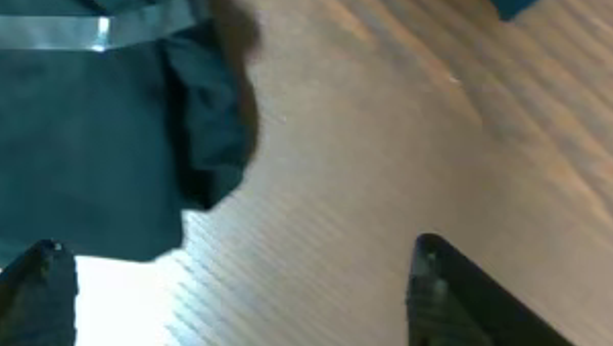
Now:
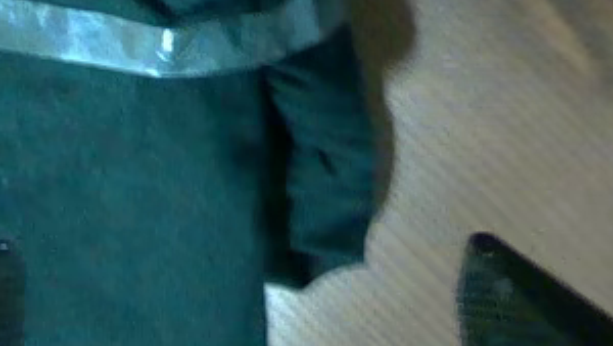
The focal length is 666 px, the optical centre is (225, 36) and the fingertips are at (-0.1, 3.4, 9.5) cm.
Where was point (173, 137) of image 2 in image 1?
[109, 88]
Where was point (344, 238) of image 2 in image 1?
[226, 159]
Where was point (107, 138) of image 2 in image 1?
[66, 96]
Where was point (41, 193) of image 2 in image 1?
[25, 142]
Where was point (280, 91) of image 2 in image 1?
[173, 54]
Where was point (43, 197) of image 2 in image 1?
[26, 145]
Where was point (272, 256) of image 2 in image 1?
[179, 167]
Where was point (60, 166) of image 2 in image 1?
[35, 121]
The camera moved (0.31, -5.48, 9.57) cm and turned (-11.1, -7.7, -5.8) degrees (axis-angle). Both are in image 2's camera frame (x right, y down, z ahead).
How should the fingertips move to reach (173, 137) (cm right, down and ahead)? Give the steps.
Same point in image 1: (109, 88)
Lens distortion: small
With the camera's turn undone = (109, 88) rotated by (11.1, 7.7, 5.8) degrees = (201, -49)
Disparity in y = -49 − 137 = -186 px
Pixels from centre = -49 − 36 = -85 px
Depth = (focal length × move down − pixels from centre × move ahead) ÷ disparity = (666 × (-5.48) − (-85) × 9.57) ÷ (-186) = (-3649.68 − (-813.45)) ÷ (-186) = -2836.23 ÷ (-186) = 15.2 cm
Right of the camera = (x − centre x) × depth ÷ focal length = (173 − 225) × 15.2 ÷ 666 = -1.2 cm
Down from the camera = (y − centre y) × depth ÷ focal length = (137 − 36) × 15.2 ÷ 666 = 2.3 cm
Offset = (right, down, depth) − fingertips = (-1.2, 2.3, 15.2) − (-0.1, 3.4, 9.5) = (-1.1, -1.1, 5.7) cm
Between the fingers? no
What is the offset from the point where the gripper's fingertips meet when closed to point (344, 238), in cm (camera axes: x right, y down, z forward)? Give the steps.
Same point in image 1: (226, 159)
Lens distortion: small
With the camera's turn undone = (226, 159) rotated by (11.1, 7.7, 5.8) degrees = (310, 33)
Disparity in y = 33 − 238 = -205 px
Pixels from centre = 33 − 36 = -3 px
Depth = (focal length × move down − pixels from centre × move ahead) ÷ disparity = (666 × (-5.48) − (-3) × 9.57) ÷ (-205) = (-3649.68 − (-28.71)) ÷ (-205) = -3620.97 ÷ (-205) = 17.7 cm
Right of the camera = (x − centre x) × depth ÷ focal length = (344 − 225) × 17.7 ÷ 666 = 3.2 cm
Down from the camera = (y − centre y) × depth ÷ focal length = (238 − 36) × 17.7 ÷ 666 = 5.4 cm
Offset = (right, down, depth) − fingertips = (3.2, 5.4, 17.7) − (-0.1, 3.4, 9.5) = (3.3, 2.0, 8.2) cm
Between the fingers? no
